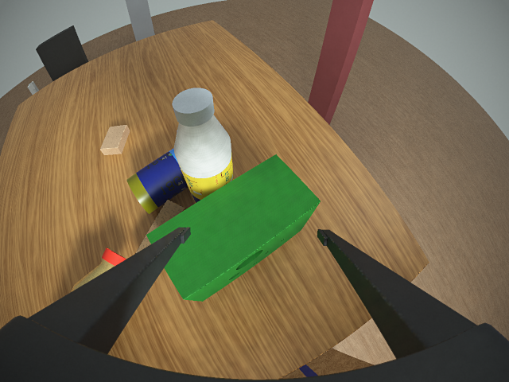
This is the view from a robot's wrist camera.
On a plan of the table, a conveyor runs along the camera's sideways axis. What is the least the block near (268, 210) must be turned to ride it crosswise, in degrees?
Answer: about 49°
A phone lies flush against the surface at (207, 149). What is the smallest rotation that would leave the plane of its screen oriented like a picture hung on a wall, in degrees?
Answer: about 21°
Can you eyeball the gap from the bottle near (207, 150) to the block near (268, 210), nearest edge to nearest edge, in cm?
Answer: about 0.5 cm
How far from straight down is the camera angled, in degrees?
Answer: about 28°
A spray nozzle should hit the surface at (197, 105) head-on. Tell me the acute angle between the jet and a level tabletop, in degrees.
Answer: about 90°
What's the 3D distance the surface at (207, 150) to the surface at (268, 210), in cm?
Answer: about 7.5 cm
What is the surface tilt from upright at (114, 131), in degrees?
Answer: about 90°
